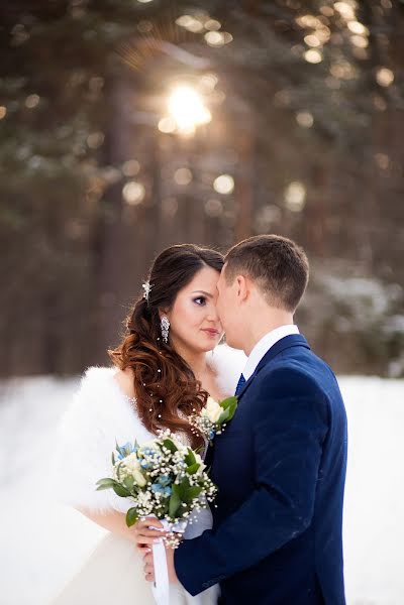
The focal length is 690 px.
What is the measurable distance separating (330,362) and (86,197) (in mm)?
6251

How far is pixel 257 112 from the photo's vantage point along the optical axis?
43.9ft

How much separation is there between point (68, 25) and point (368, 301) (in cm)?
752

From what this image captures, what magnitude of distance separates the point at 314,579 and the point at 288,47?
10.6 metres

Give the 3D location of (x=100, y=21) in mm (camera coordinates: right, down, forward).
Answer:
(-1676, -4645, 11328)

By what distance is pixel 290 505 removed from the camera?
2.25m

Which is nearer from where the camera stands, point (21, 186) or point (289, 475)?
point (289, 475)

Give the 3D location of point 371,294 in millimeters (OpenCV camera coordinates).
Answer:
(3422, -153, 13875)

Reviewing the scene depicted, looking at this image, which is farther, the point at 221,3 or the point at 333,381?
the point at 221,3

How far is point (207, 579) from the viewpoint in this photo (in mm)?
2434

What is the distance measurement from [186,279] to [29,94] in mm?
9766

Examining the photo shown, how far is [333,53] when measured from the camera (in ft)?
38.7

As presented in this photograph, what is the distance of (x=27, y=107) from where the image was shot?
12.4 m

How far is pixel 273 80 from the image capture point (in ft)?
41.3

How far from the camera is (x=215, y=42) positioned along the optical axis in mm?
12242

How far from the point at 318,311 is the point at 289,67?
4694mm

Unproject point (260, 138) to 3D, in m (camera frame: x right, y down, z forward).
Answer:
(1.22, -3.45, 14.44)

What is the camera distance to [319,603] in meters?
2.52

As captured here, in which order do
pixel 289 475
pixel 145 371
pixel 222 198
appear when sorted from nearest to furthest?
pixel 289 475 < pixel 145 371 < pixel 222 198

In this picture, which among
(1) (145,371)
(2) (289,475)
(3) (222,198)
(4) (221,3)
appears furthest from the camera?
(3) (222,198)

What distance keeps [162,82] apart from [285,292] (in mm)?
10535

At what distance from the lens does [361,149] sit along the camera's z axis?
13.8m
